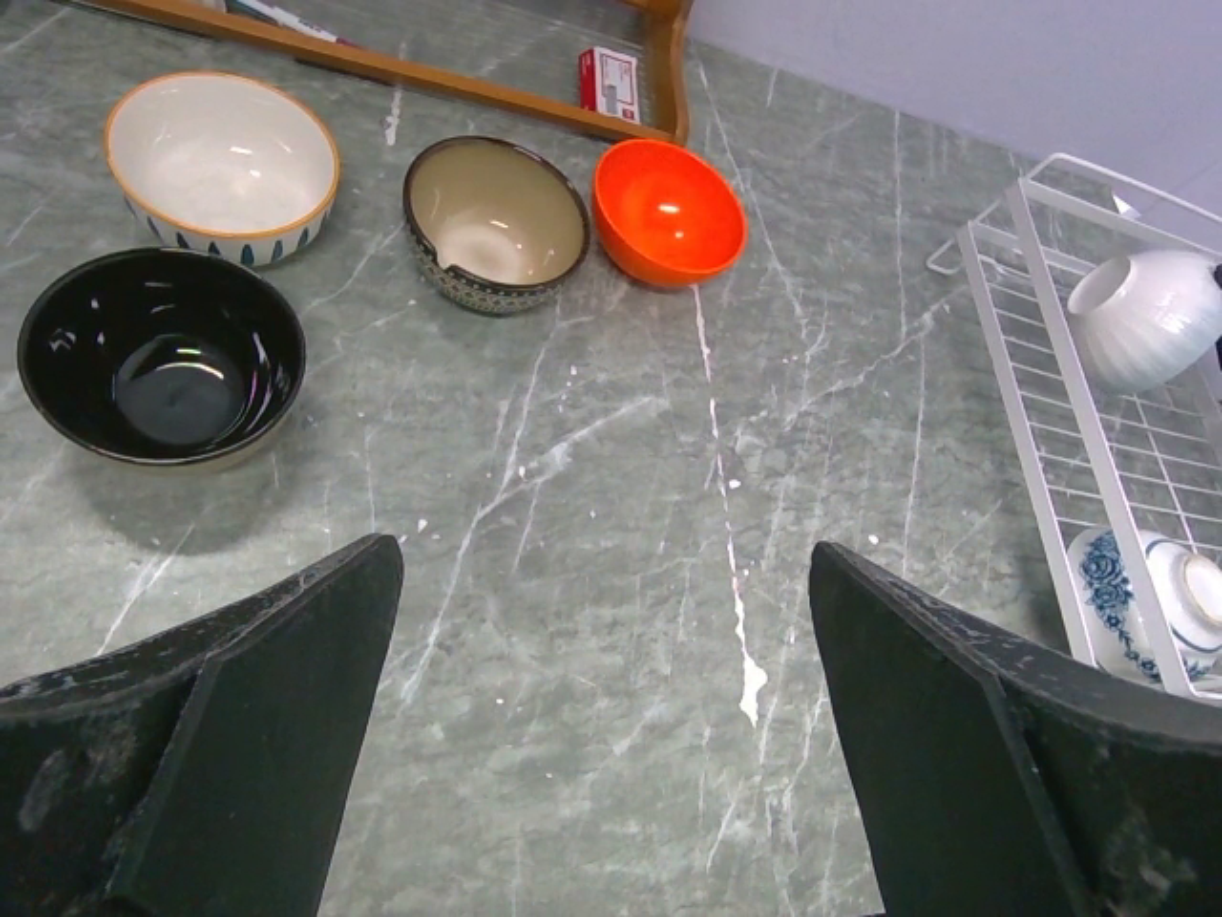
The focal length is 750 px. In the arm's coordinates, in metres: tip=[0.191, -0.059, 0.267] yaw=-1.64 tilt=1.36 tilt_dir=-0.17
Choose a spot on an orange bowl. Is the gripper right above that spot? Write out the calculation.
Orange bowl: at (669, 214)
Spot straight below the gripper: (405, 722)
Error right in the image ≈ 0.138 m
Error up in the image ≈ 0.354 m
Image right, in the arm's axes = (cos(yaw), sin(yaw)) = (cos(-1.64), sin(-1.64)) = (-0.069, -0.998)
Image up, in the arm's axes = (-sin(yaw), cos(yaw)) = (0.998, -0.069)
Move = error right × image right + error up × image up = 0.138 × (-0.069, -0.998) + 0.354 × (0.998, -0.069) = (0.344, -0.162) m
New position = tip + move = (0.191, -0.059) + (0.344, -0.162) = (0.535, -0.221) m
Distance to move = √(0.344² + (-0.162)²) = 0.380 m
Lined up (within 0.02 m)? 0.380 ≥ 0.02, so no
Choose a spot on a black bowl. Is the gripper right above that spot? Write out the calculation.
Black bowl: at (159, 354)
Spot straight below the gripper: (405, 722)
Error right in the image ≈ -0.145 m
Error up in the image ≈ 0.161 m
Image right, in the arm's axes = (cos(yaw), sin(yaw)) = (cos(-1.64), sin(-1.64)) = (-0.069, -0.998)
Image up, in the arm's axes = (-sin(yaw), cos(yaw)) = (0.998, -0.069)
Move = error right × image right + error up × image up = -0.145 × (-0.069, -0.998) + 0.161 × (0.998, -0.069) = (0.171, 0.134) m
New position = tip + move = (0.191, -0.059) + (0.171, 0.134) = (0.362, 0.075) m
Distance to move = √(0.171² + 0.134²) = 0.217 m
Lined up (within 0.02 m)? 0.217 ≥ 0.02, so no
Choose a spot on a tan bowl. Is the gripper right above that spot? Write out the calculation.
Tan bowl: at (499, 220)
Spot straight below the gripper: (405, 722)
Error right in the image ≈ 0.017 m
Error up in the image ≈ 0.307 m
Image right, in the arm's axes = (cos(yaw), sin(yaw)) = (cos(-1.64), sin(-1.64)) = (-0.069, -0.998)
Image up, in the arm's axes = (-sin(yaw), cos(yaw)) = (0.998, -0.069)
Move = error right × image right + error up × image up = 0.017 × (-0.069, -0.998) + 0.307 × (0.998, -0.069) = (0.305, -0.038) m
New position = tip + move = (0.191, -0.059) + (0.305, -0.038) = (0.496, -0.097) m
Distance to move = √(0.305² + (-0.038)²) = 0.307 m
Lined up (within 0.02 m)? 0.307 ≥ 0.02, so no
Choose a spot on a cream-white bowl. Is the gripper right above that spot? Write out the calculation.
Cream-white bowl: at (222, 163)
Spot straight below the gripper: (405, 722)
Error right in the image ≈ -0.146 m
Error up in the image ≈ 0.296 m
Image right, in the arm's axes = (cos(yaw), sin(yaw)) = (cos(-1.64), sin(-1.64)) = (-0.069, -0.998)
Image up, in the arm's axes = (-sin(yaw), cos(yaw)) = (0.998, -0.069)
Move = error right × image right + error up × image up = -0.146 × (-0.069, -0.998) + 0.296 × (0.998, -0.069) = (0.305, 0.125) m
New position = tip + move = (0.191, -0.059) + (0.305, 0.125) = (0.496, 0.066) m
Distance to move = √(0.305² + 0.125²) = 0.330 m
Lined up (within 0.02 m)? 0.330 ≥ 0.02, so no
